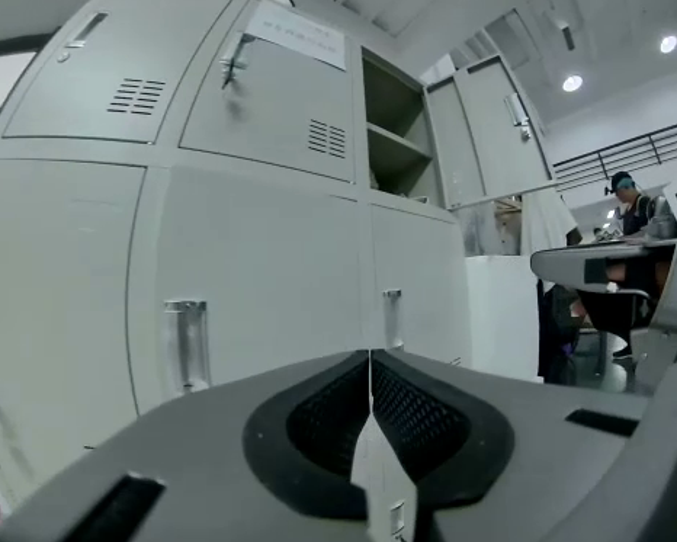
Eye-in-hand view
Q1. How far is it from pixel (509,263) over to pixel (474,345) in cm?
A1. 26.8

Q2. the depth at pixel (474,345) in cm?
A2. 47.3

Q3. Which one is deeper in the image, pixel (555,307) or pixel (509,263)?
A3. pixel (555,307)

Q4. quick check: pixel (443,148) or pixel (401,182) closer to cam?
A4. pixel (443,148)

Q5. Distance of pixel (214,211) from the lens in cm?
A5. 24.0

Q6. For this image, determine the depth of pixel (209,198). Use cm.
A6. 23.7

